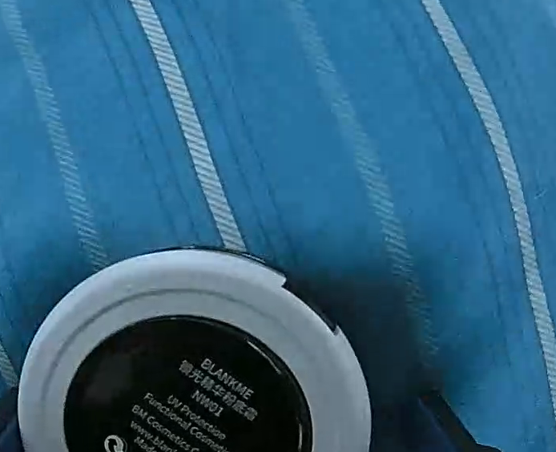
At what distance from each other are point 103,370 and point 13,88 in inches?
2.73

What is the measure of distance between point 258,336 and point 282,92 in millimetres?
53

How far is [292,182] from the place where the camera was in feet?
0.35

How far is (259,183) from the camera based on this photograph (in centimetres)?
10.6

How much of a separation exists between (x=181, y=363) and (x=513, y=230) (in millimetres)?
80

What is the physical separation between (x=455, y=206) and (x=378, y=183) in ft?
0.06

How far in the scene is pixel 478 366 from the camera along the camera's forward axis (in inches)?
4.32

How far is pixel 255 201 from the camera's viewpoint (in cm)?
10.6

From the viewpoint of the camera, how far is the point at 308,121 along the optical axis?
0.11 m

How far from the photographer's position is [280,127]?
0.349ft

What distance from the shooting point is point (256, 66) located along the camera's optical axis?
0.11 m

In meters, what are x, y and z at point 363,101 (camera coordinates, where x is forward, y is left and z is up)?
(0.107, -0.019, 0.028)

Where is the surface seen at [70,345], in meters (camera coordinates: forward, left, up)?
(0.088, 0.040, -0.023)

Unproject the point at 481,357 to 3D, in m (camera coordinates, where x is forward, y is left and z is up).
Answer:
(0.110, -0.050, -0.030)

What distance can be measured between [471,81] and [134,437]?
0.11 meters

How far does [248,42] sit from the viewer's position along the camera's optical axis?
106 millimetres

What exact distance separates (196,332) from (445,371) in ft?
0.20

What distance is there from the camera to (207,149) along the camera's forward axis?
10.5 cm

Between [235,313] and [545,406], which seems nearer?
[235,313]
